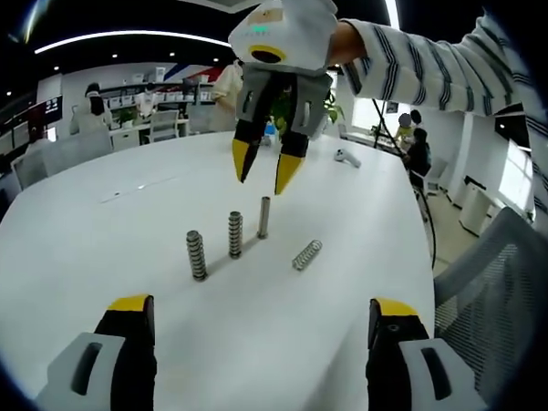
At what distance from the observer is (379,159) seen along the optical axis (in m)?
1.04

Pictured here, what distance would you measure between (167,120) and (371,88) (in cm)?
312.1

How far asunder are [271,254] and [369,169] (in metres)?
0.70

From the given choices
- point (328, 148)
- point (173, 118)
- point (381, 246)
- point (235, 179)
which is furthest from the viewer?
point (173, 118)

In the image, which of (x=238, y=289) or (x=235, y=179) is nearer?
(x=238, y=289)

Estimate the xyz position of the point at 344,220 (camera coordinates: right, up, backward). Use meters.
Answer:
(0.127, -0.026, -0.332)

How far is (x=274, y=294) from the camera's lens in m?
0.18

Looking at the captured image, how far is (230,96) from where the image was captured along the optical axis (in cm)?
132.8

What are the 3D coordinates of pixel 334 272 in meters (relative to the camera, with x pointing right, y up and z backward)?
(0.073, -0.081, -0.215)

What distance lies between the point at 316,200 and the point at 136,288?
0.35 metres

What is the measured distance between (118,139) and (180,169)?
2.51 metres

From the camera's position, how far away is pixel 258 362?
0.12 m

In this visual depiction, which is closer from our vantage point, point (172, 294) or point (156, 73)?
point (172, 294)

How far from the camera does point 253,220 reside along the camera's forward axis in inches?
11.93

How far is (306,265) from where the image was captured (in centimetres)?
22.3

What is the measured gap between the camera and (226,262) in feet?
0.70

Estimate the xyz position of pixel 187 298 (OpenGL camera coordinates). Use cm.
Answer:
(-8.5, -9.2, -16.0)

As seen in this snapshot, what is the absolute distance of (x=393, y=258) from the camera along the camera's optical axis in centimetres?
24.5

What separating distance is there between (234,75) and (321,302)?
164.1cm

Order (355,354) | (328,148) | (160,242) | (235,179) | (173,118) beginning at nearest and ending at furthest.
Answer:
(355,354) → (160,242) → (235,179) → (328,148) → (173,118)

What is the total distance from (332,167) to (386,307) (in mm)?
635

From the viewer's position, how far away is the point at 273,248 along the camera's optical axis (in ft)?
0.81

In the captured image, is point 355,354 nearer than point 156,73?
Yes
